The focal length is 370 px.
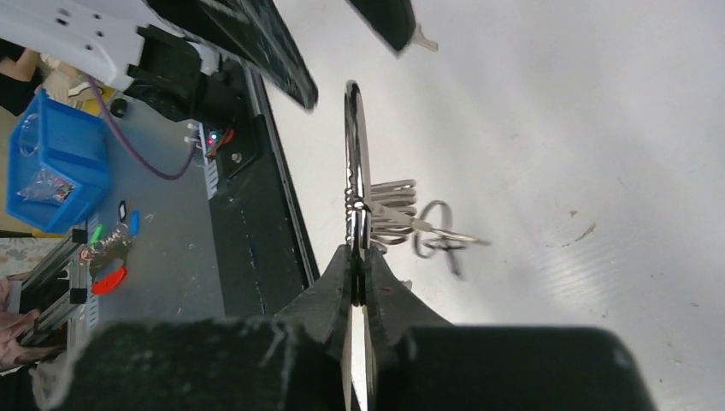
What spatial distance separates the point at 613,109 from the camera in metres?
0.27

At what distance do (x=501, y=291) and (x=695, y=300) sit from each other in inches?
4.48

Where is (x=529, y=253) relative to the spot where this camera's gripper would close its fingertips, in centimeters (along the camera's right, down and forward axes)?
(12.8, 1.6, 12.9)

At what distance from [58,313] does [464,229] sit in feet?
2.57

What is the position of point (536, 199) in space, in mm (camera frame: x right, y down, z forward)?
(134, -8, 284)

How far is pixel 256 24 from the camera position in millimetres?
125

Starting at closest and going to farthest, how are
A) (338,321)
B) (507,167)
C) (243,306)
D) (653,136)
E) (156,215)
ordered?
(338,321)
(653,136)
(507,167)
(243,306)
(156,215)

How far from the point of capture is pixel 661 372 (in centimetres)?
22.4

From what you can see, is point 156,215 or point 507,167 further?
point 156,215

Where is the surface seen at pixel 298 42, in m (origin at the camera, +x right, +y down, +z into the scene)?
(-0.085, -0.220, 0.486)

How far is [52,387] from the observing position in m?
0.77

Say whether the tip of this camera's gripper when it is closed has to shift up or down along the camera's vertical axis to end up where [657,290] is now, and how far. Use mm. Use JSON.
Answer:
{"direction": "down", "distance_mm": 34}

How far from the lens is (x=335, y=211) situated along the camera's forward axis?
1.280 ft

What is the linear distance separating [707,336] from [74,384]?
30.0cm

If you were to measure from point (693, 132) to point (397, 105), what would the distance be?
0.764 ft

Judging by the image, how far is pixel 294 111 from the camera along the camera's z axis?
46.1 centimetres

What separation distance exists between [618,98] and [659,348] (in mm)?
172

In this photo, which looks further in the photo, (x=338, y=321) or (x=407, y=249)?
(x=407, y=249)

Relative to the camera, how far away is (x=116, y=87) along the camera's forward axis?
1.361 ft

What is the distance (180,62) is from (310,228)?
0.26 m

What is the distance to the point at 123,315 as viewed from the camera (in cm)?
59.3

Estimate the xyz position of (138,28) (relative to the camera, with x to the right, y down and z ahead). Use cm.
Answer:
(-25.4, -20.3, 41.3)

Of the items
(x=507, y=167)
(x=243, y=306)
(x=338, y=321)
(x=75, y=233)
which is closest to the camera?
(x=338, y=321)

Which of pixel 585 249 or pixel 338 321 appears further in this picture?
pixel 585 249

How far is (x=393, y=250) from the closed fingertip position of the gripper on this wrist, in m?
0.20

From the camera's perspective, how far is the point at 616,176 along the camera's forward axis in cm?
25.8

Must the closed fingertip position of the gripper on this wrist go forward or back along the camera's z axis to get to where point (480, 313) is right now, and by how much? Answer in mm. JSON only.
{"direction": "forward", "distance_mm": 140}
